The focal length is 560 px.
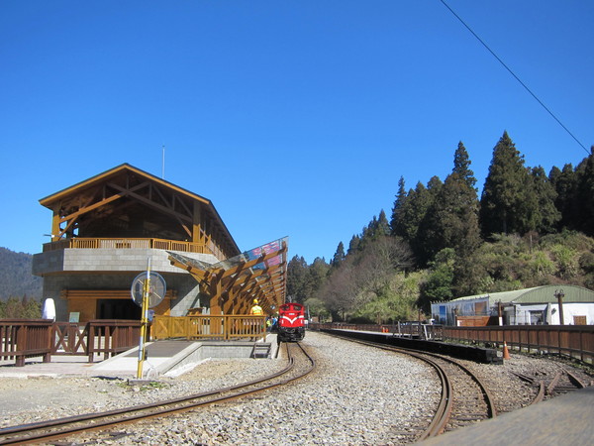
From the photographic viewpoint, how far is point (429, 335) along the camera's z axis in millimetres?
34281

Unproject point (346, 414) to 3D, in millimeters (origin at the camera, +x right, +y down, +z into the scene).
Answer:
(773, 2963, 8586)

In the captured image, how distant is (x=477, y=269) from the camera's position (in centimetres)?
5406

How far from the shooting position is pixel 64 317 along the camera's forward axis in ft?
102

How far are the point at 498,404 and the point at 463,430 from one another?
6.24 metres

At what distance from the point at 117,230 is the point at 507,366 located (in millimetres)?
26089

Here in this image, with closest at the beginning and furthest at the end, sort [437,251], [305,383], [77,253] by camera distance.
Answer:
[305,383] → [77,253] → [437,251]

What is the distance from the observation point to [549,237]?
59.7 m

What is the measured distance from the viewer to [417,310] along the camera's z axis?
5944cm

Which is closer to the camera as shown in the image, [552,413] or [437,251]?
[552,413]

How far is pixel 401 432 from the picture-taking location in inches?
282

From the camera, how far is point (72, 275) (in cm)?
3100

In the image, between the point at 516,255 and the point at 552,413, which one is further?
the point at 516,255

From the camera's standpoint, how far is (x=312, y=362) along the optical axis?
1842 centimetres

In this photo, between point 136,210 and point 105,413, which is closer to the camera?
point 105,413

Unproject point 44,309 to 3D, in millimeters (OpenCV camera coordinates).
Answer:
(-10858, 3718, 23828)

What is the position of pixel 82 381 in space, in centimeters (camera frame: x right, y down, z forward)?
(-471, 347, 1220)

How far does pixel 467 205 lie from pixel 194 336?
2013 inches

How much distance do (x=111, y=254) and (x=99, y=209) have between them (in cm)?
553

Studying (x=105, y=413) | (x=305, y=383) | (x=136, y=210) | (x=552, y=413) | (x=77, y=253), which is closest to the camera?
(x=552, y=413)

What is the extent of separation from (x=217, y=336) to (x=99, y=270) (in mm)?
11147

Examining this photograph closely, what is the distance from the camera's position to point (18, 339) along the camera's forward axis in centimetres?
1447

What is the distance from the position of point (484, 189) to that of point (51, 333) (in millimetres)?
56511
